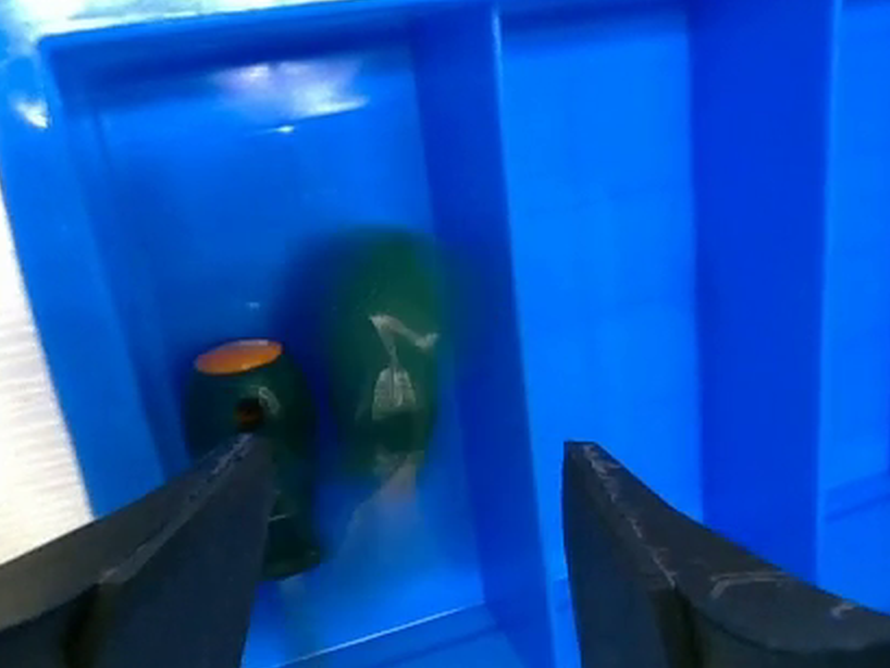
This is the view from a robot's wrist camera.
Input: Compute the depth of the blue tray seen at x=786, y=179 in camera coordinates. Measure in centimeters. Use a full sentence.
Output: The blue tray is at a depth of 21.6 cm.
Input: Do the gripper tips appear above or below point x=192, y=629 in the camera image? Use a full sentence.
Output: In the camera image, the gripper tips are above point x=192, y=629.
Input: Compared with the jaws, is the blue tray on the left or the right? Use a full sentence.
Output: To grasp the blue tray, the jaws have to slide right.
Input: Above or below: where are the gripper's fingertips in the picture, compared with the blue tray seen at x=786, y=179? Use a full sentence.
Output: In the picture, the gripper's fingertips are below the blue tray seen at x=786, y=179.
